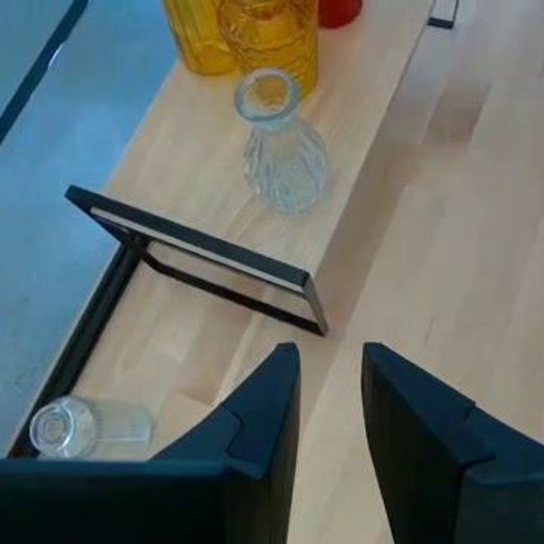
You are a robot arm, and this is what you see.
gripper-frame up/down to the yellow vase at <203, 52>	Up: 92 mm
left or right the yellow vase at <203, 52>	Left
